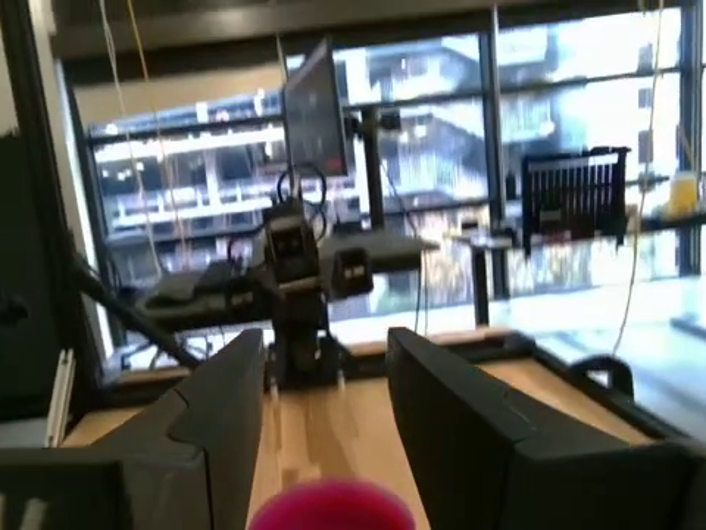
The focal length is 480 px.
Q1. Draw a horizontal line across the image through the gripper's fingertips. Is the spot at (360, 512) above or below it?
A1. below

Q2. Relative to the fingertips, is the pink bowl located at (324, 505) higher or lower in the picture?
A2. lower

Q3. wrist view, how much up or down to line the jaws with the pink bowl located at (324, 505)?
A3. 26 cm down

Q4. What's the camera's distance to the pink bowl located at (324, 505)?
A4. 38 cm

